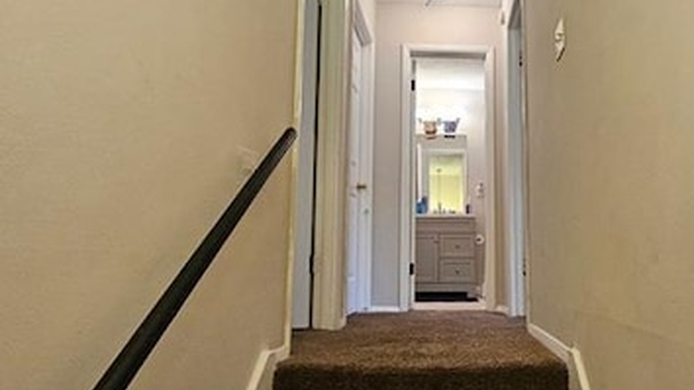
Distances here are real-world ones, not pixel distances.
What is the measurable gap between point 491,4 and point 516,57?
2.70ft

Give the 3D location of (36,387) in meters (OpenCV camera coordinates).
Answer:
(-0.43, 0.28, 0.86)

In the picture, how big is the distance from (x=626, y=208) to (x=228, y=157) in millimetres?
1080

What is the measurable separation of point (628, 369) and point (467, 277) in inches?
225

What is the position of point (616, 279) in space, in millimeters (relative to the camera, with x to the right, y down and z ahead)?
(709, 222, 1251)

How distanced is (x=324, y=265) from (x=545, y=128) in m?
1.42

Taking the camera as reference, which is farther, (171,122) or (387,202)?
(387,202)

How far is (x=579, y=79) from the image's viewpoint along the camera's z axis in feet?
5.33

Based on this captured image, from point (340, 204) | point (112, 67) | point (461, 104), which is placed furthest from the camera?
point (461, 104)

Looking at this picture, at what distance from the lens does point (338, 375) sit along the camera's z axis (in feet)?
6.19

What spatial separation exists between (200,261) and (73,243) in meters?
0.27

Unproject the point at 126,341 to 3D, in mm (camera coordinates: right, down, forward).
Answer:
(-388, 271, 1058)

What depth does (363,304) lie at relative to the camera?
4.15 metres

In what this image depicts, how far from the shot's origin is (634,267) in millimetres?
1129

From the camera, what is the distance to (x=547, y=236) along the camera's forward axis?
6.91 ft

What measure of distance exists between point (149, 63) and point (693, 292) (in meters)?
1.16

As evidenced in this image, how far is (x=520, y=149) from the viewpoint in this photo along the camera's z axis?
3562 millimetres

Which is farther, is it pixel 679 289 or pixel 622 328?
pixel 622 328

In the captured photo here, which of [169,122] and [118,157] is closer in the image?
[118,157]

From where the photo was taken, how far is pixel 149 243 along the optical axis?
1156mm

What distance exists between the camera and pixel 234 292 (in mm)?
1579

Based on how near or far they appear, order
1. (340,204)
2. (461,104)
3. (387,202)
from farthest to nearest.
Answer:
(461,104), (387,202), (340,204)

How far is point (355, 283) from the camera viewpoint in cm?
395
